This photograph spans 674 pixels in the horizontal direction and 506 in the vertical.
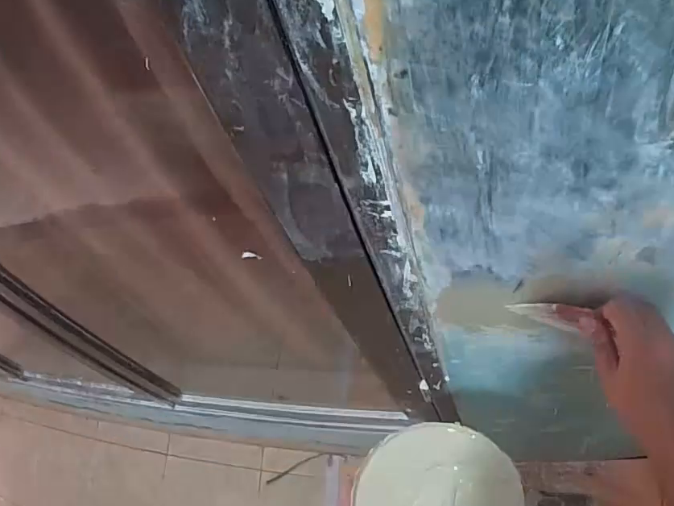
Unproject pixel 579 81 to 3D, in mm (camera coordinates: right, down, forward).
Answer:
(126, -98, 238)

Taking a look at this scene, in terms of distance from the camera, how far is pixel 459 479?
15.32 inches

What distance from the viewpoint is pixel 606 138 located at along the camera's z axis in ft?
0.87

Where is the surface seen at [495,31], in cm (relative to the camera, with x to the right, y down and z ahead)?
(7.4, -11.5, 22.7)

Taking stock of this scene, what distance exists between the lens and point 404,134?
306 millimetres

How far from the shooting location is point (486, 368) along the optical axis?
62.4cm

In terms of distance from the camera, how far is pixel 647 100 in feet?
0.76

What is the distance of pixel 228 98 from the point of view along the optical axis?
0.32m

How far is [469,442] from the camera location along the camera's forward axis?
0.40 metres

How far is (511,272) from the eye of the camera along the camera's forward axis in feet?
1.37

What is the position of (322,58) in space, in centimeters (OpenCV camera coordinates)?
(-1.3, -11.1, 27.0)

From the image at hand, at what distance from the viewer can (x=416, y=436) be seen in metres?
0.42
